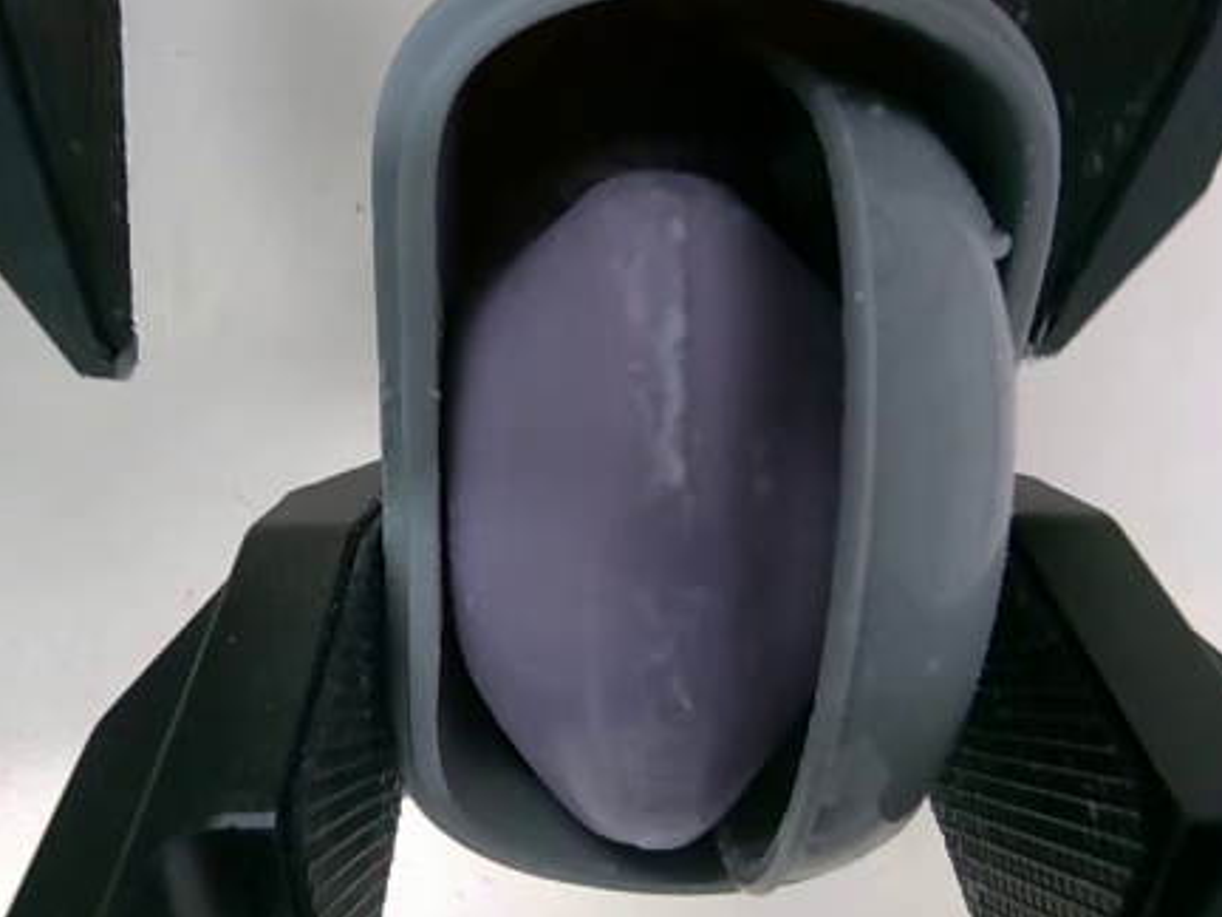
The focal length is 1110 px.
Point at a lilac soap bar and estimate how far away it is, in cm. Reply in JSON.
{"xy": [640, 431], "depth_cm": 5.9}
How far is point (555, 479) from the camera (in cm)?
6.3
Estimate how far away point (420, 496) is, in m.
0.069
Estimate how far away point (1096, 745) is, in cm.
6.1
